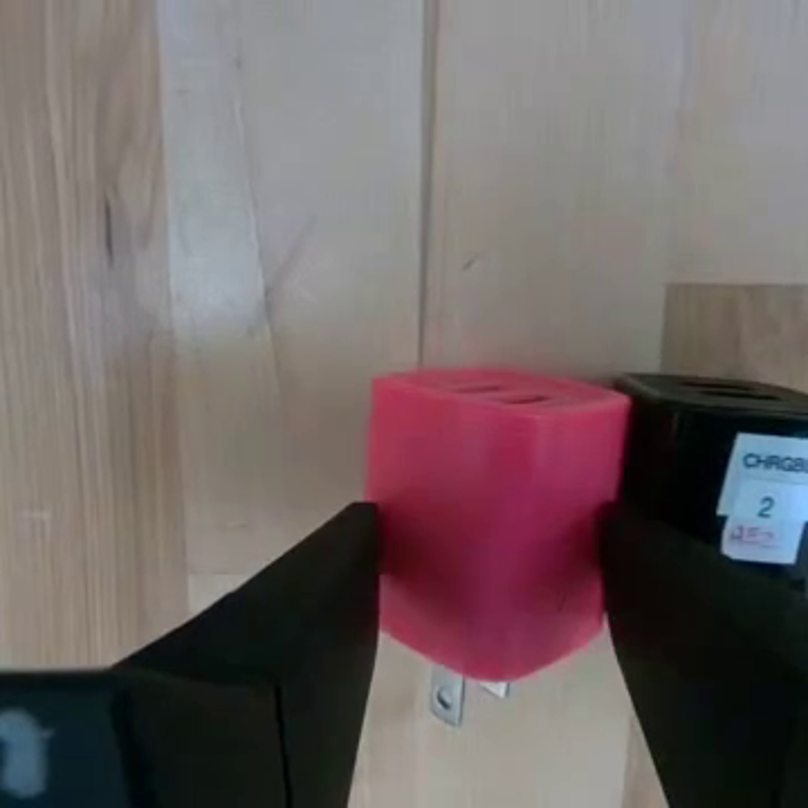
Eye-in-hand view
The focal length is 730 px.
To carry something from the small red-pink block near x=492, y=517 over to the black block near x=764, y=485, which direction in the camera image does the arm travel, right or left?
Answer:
right
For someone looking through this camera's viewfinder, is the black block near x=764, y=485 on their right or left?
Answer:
right
